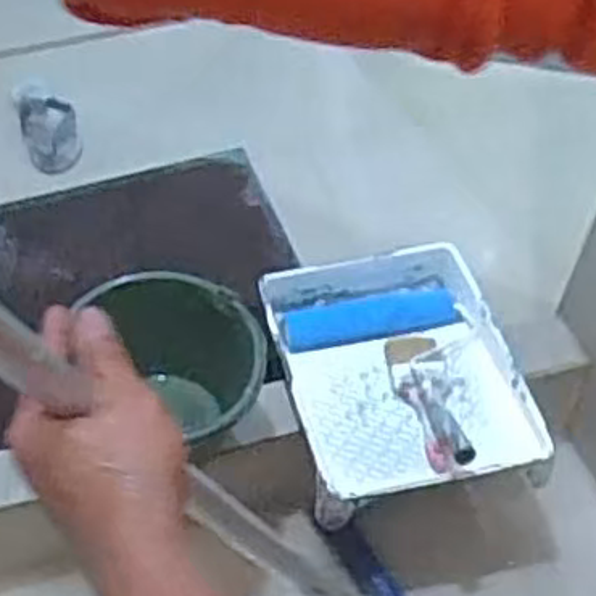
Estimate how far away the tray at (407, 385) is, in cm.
138.6
